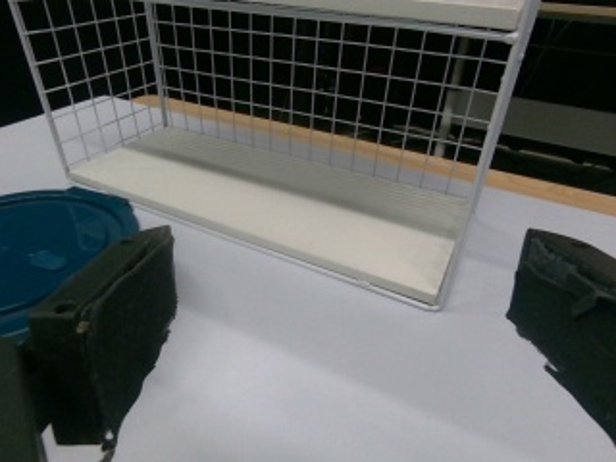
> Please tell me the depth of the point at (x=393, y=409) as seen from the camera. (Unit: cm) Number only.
24.4
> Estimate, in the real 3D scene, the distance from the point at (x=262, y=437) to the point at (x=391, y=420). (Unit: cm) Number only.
7.3
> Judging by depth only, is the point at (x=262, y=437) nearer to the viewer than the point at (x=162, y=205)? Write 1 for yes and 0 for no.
1
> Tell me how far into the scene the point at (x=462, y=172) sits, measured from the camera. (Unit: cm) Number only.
49.2
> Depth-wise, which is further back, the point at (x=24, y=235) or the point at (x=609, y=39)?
point at (x=609, y=39)
